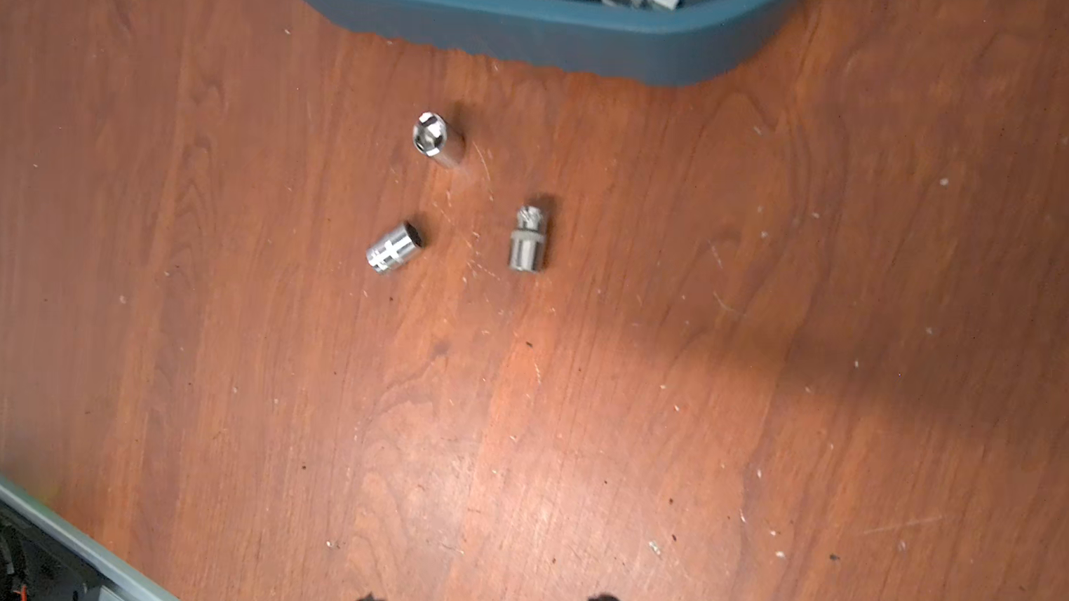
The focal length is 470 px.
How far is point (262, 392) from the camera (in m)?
0.276
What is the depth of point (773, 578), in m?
0.187
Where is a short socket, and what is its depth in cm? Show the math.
Location: (395, 247)
Endpoints: (372, 266), (417, 232)
Size in pixels = √((417 - 372)² + (266 - 232)²) = 56 px
True size ≈ 2.7 cm
Depth = focal length · true size / size in pixels = 470 · 2.7 / 56 = 22.7 cm
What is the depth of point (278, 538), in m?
0.277
